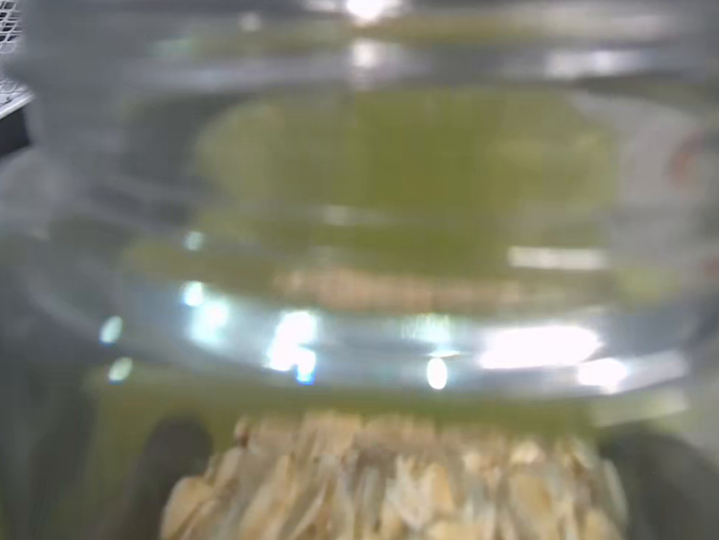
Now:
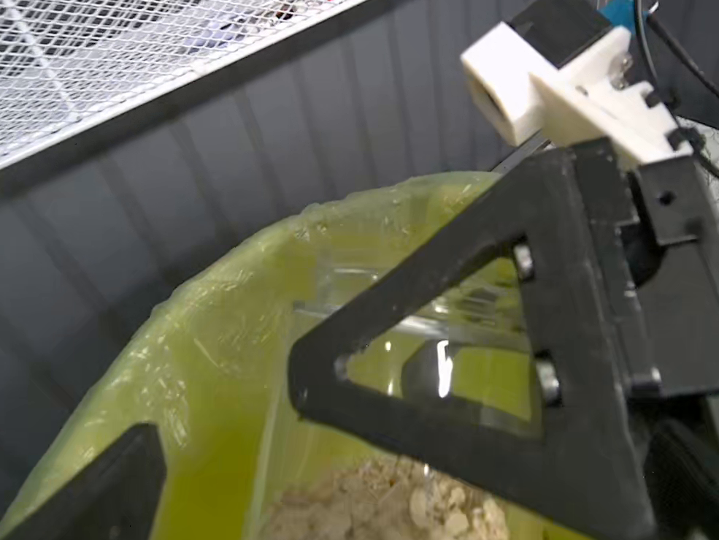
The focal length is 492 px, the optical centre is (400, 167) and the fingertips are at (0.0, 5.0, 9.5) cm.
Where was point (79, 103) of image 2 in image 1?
[6, 84]
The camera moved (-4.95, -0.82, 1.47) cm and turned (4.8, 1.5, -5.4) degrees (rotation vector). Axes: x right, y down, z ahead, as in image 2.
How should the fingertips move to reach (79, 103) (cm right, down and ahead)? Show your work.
In image 1: (6, 84)
Lens distortion: small
With the camera's turn undone = (6, 84) rotated by (-4.8, -1.5, 5.4) degrees = (-2, 87)
Parallax in x = -2 - 79 = -81 px
Pixels from centre = -2 - 400 = -402 px
Depth = (focal length * move right - pixels from centre * move ahead) / parallax = (492 * (-4.95) - (-402) * 1.47) / (-81) = (-2435.4 - (-590.94)) / (-81) = -1844.46 / (-81) = 22.8 cm
Right of the camera ~ -15.0 cm
Down from the camera ~ -2.8 cm
Offset = (right, down, depth) - fingertips = (-15.0, -2.8, 22.8) - (0.0, 5.0, 9.5) = (-15.0, -7.8, 13.3) cm
If I closed now, would that point be between the fingertips? no
